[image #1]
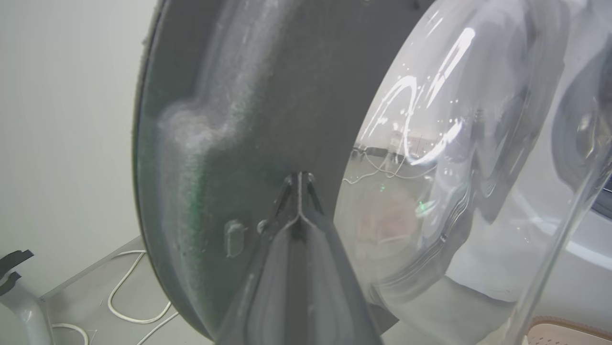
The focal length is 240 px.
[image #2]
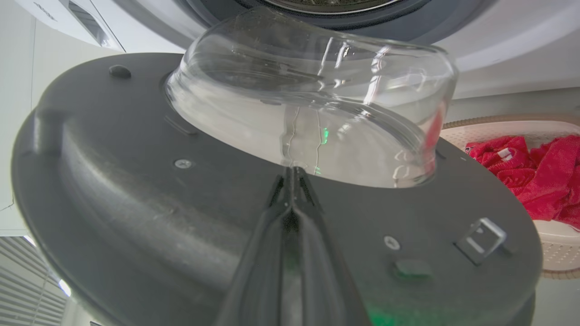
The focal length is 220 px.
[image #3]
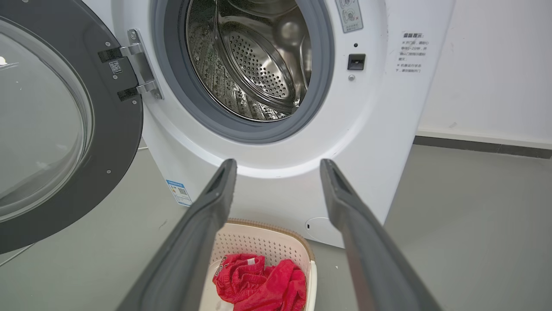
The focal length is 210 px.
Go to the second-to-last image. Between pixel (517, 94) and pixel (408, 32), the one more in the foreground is pixel (408, 32).
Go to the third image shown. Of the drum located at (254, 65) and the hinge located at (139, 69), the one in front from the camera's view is the hinge.
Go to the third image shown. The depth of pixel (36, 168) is 349 mm.
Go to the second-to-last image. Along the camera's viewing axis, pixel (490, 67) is 317 mm out.
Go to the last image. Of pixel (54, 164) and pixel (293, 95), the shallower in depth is pixel (54, 164).
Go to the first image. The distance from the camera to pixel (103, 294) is 678 mm.
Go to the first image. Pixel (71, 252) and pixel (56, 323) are 196 mm apart.
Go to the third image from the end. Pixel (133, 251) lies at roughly 824 mm from the camera.
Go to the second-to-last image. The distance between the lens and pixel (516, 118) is 344 mm.
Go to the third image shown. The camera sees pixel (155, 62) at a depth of 432 mm.
